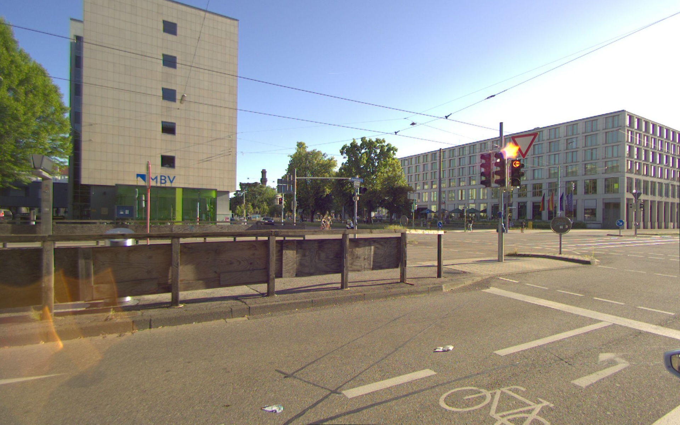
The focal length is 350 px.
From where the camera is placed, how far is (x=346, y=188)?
227ft

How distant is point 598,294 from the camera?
6.79 meters

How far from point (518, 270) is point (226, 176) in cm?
3467

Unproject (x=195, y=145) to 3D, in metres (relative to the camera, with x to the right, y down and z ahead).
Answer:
(-15.64, -7.17, 37.08)

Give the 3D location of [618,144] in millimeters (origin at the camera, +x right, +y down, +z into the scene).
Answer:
(55415, -13629, 69969)

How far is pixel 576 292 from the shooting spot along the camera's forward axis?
703 cm

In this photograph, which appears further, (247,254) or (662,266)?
(662,266)

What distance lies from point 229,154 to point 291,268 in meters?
35.7

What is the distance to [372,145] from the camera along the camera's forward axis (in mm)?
66387

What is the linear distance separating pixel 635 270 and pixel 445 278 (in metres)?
6.51

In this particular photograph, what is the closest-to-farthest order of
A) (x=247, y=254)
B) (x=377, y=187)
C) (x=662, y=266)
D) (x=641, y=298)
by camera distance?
(x=247, y=254), (x=641, y=298), (x=662, y=266), (x=377, y=187)

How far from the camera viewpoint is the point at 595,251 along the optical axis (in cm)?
1450

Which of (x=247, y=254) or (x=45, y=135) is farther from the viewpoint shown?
(x=45, y=135)

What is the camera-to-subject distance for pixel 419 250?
14813mm

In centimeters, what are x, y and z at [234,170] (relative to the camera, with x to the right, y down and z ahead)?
(-1213, -477, 3909)

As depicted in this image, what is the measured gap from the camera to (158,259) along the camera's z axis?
498cm

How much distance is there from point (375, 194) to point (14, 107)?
1881 inches

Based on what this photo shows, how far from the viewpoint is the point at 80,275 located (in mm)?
4488

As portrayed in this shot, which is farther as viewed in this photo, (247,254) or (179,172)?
(179,172)

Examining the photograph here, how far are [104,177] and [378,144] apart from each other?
45725 mm

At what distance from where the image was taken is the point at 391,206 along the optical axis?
200ft

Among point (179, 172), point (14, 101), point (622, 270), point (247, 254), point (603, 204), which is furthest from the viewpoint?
point (603, 204)

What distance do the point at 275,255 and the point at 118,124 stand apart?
35.6 meters
